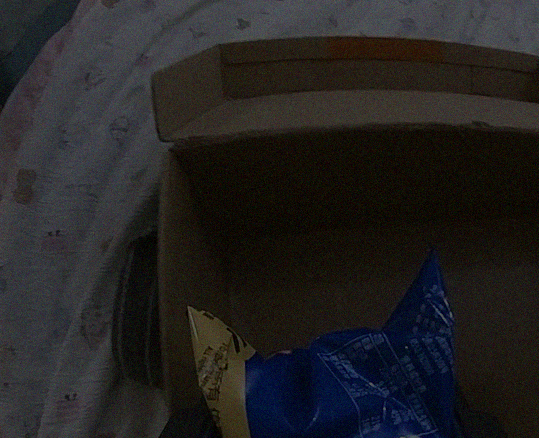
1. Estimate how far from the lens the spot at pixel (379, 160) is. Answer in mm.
Around 158 mm.
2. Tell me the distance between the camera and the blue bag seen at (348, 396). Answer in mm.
Around 79 mm.
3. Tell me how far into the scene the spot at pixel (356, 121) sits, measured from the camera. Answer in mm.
Around 140 mm.
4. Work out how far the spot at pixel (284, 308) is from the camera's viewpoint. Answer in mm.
Around 215 mm.
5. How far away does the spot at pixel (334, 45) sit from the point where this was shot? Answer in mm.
Around 285 mm.
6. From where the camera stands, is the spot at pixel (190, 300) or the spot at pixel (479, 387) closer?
The spot at pixel (190, 300).
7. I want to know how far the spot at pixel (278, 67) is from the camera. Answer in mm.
Around 292 mm.
